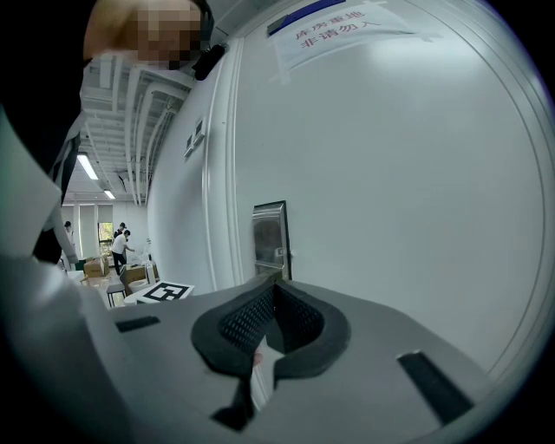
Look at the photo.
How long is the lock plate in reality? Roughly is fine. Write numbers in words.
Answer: one hundred twelve millimetres
